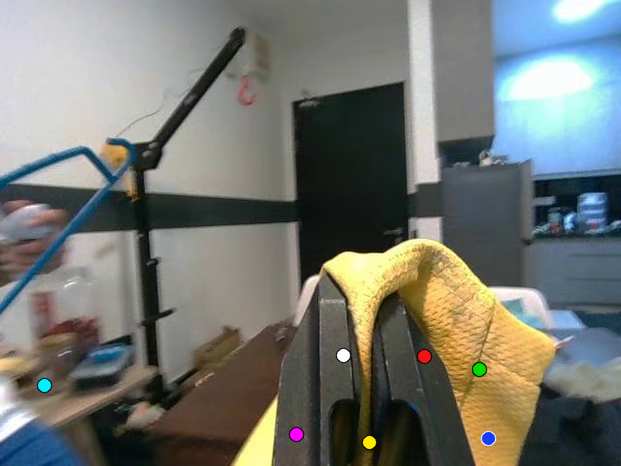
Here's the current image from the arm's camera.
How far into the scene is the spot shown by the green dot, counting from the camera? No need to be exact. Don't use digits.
Four inches

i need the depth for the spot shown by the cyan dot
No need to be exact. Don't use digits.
Thirty-four inches

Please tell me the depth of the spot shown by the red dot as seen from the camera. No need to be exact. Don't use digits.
Three inches

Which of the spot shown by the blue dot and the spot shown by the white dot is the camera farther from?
The spot shown by the blue dot

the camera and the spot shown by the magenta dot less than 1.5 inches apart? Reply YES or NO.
NO

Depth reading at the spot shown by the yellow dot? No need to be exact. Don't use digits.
Three inches

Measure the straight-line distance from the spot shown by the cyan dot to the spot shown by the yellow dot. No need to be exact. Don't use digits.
Forty-one inches

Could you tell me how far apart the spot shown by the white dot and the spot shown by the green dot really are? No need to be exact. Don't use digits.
Two inches

